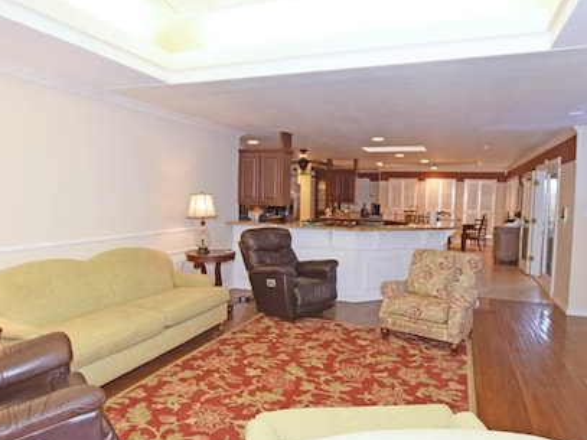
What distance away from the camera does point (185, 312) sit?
12.3 feet

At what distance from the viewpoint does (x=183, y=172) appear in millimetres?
5341

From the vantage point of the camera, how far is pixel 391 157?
10156mm

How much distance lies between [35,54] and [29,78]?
55cm

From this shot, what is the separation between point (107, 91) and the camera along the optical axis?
404 centimetres

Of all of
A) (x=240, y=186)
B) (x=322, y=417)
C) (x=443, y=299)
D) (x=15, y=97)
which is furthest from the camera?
(x=240, y=186)

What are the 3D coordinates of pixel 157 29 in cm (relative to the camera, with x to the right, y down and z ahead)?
(-114, -161, 354)

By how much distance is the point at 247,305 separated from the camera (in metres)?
5.37

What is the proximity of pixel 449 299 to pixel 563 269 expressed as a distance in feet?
8.47

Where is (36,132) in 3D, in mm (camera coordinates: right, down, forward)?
(-2136, -736, 3518)

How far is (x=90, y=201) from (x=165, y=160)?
1153 mm

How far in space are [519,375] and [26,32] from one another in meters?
4.30

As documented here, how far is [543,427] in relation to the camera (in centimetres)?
265

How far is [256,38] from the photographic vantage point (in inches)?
132

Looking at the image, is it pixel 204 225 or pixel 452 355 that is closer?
pixel 452 355

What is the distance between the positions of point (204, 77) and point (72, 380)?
2413 millimetres

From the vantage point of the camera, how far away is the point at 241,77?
11.0 feet

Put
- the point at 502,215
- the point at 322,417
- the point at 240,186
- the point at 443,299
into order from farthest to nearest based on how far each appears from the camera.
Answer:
1. the point at 502,215
2. the point at 240,186
3. the point at 443,299
4. the point at 322,417

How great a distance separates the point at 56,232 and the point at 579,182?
229 inches

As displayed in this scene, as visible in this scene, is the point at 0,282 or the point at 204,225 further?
the point at 204,225

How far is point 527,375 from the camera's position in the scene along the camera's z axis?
134 inches

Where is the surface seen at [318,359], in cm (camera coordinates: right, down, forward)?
(21, 121, 365)

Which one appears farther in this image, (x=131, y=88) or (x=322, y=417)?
(x=131, y=88)
